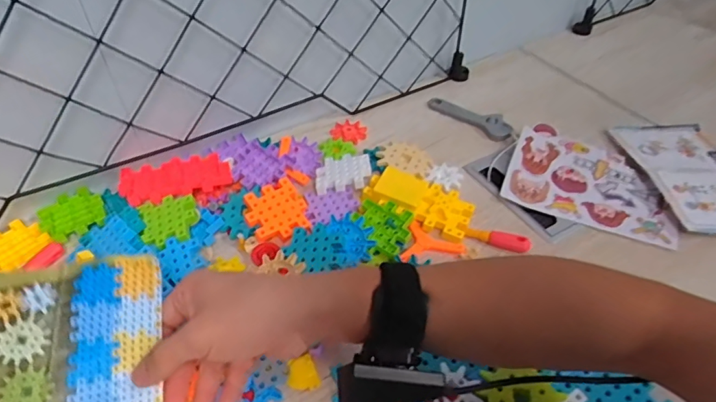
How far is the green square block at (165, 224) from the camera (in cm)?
54.5
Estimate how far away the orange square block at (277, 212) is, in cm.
56.5
